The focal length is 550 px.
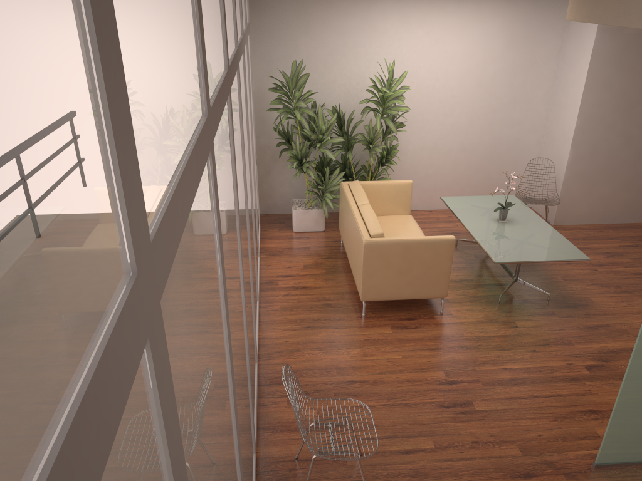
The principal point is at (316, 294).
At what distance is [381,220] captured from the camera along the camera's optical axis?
651cm

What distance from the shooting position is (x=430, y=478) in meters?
3.63

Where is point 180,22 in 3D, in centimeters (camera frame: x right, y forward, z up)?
(-30, 121, 60)

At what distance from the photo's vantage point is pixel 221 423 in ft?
5.60

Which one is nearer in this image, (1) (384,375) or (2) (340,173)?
(1) (384,375)

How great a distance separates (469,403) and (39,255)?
4.19m

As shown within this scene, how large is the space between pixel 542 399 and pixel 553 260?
1.54 meters

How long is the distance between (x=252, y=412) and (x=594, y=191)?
19.5ft

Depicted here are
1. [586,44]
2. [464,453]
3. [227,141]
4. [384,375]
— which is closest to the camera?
[227,141]

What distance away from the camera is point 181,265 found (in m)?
1.10

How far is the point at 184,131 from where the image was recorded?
1.20 metres

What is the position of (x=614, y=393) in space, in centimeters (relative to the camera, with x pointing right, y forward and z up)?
(236, 439, -79)

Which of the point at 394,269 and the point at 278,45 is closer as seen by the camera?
the point at 394,269

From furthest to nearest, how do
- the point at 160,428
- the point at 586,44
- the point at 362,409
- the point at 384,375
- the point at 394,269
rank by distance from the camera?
the point at 586,44 → the point at 394,269 → the point at 384,375 → the point at 362,409 → the point at 160,428

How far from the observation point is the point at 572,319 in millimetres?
5366

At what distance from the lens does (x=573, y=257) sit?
208 inches

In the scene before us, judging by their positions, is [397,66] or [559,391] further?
[397,66]

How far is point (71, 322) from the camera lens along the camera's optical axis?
0.50 meters

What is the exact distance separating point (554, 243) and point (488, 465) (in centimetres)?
279

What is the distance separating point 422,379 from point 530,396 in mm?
836

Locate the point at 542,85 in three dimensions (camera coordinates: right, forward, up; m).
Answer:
(2.96, 7.28, 2.75)

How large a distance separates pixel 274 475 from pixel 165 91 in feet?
10.1

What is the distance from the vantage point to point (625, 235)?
7190 mm
